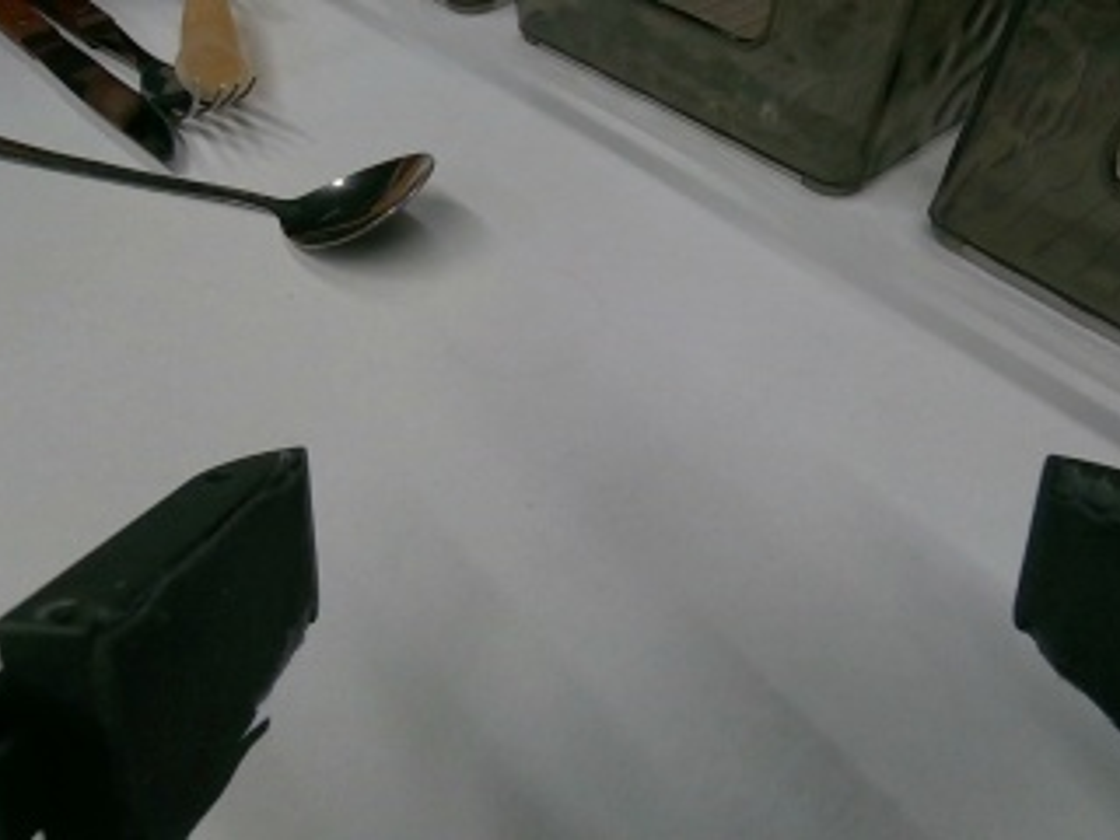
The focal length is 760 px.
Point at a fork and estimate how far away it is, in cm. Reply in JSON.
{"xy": [215, 71], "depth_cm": 24.2}
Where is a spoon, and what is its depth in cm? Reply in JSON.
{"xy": [337, 211], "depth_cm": 19.6}
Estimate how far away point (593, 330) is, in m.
0.18
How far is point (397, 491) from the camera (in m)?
0.15
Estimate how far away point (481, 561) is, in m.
0.14
